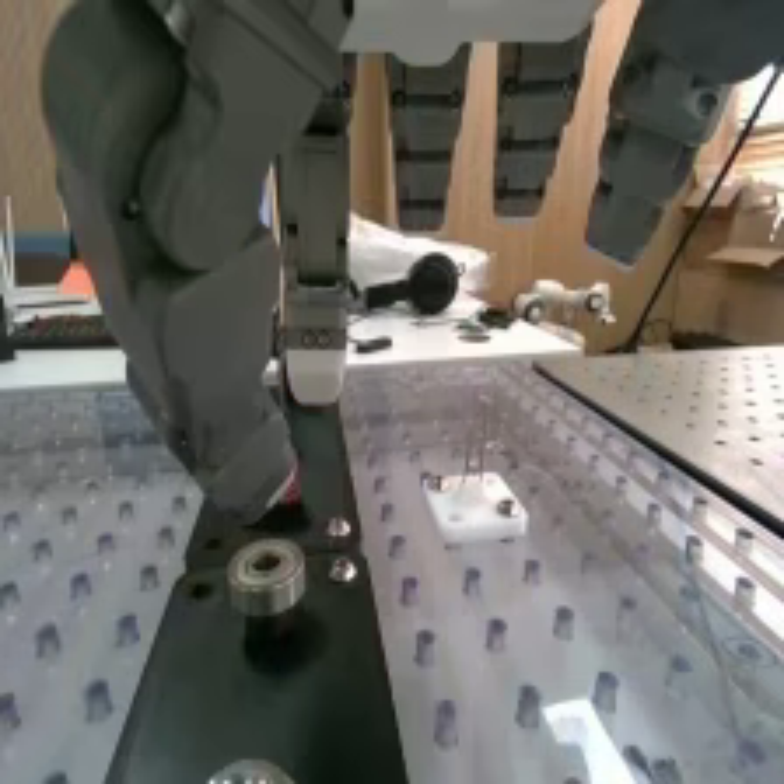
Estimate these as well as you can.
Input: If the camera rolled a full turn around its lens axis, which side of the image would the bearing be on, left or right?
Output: left
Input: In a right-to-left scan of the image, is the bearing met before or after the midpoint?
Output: after
